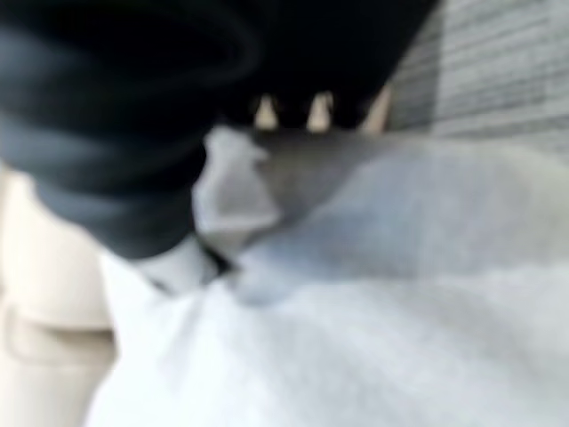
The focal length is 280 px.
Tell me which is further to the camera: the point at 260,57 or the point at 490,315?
the point at 490,315

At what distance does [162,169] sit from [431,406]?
0.14 m

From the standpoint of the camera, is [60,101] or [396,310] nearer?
[60,101]

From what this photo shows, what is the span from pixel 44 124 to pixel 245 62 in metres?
0.06

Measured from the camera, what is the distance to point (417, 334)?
12.8cm

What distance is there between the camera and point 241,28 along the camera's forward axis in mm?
56

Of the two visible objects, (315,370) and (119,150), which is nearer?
(119,150)

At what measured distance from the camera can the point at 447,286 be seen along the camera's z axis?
0.465ft

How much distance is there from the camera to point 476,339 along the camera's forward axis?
124mm

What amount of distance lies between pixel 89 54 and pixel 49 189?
0.04m

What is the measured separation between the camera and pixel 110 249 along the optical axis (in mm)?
103

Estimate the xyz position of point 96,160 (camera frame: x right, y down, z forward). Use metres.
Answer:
(-0.040, -0.015, 0.065)

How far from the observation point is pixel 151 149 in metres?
0.07

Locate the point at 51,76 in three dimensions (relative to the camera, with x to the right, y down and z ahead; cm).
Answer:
(-3.9, -2.7, 5.0)

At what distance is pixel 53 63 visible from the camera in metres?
0.05

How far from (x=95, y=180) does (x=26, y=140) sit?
0.02 m

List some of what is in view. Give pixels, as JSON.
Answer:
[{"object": "fabric", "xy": [373, 338]}]

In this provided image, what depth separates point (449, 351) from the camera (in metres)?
0.12
